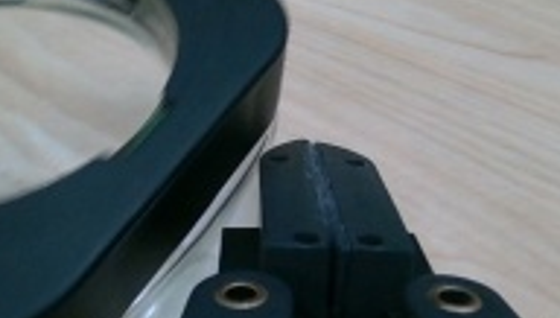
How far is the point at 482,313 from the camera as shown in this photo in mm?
70

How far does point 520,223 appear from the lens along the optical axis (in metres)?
0.17

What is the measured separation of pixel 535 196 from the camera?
17.9 cm

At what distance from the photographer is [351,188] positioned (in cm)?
9.6

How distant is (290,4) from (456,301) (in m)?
0.17

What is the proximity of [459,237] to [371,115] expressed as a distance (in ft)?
0.16

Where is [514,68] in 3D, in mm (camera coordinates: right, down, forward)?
(79, -30, 216)

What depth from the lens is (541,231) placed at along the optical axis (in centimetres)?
17.1

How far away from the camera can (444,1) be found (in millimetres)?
240

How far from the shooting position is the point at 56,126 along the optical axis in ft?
0.60

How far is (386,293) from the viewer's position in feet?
0.26

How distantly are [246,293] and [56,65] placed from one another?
148 mm

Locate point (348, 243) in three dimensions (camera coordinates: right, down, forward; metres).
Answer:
(0.009, 0.011, 0.080)

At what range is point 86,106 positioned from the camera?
0.618 ft

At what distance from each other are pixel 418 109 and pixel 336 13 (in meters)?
0.05

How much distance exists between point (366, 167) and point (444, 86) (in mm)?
112

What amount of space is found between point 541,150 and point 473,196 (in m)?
0.03

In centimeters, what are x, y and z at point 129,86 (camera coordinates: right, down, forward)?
(-4.7, -2.3, 19.6)
